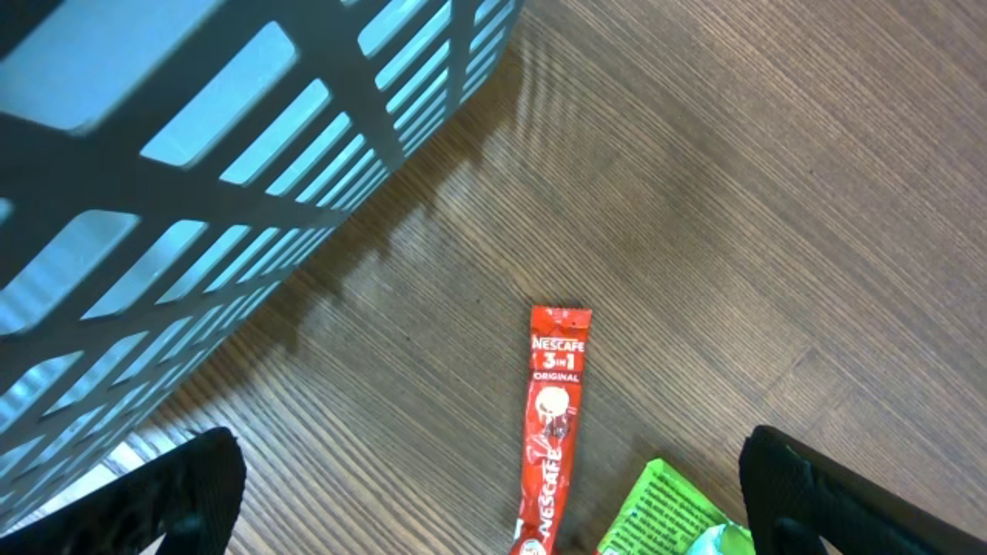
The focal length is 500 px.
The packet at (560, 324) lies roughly 19.4 centimetres from the fingertips.
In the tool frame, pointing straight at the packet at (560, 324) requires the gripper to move down.
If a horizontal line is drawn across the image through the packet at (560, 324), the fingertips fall below it.
